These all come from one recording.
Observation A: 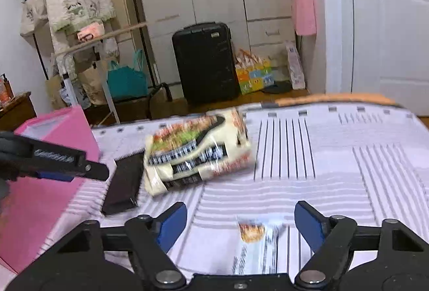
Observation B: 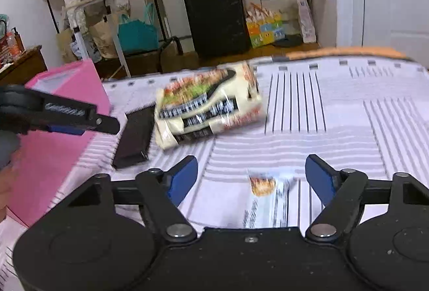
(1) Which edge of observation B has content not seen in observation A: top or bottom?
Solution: bottom
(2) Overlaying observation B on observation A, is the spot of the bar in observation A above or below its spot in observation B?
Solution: below
